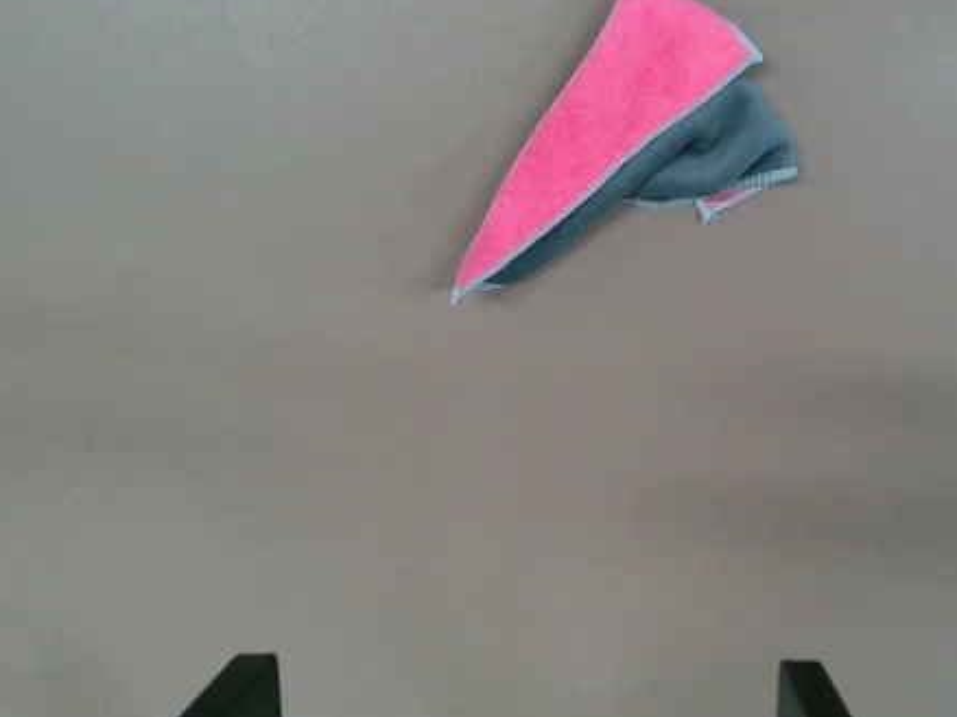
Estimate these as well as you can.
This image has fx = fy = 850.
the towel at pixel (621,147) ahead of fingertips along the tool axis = 37.5 centimeters.
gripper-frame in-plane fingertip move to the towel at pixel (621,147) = 3.2 centimeters right, 15.3 centimeters up.
